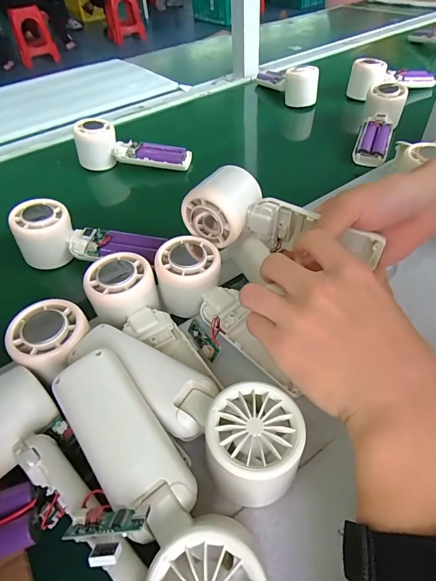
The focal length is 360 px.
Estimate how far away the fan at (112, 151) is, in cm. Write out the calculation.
Endpoints: (76, 152), (192, 153)
Real size ≈ 16.4 cm
Size in pixels = √((192 − 76)² + (153 − 152)²) = 116 px
Distance = focal length × real size / size in pixels = 360 × 16.4 / 116 = 50.9 cm
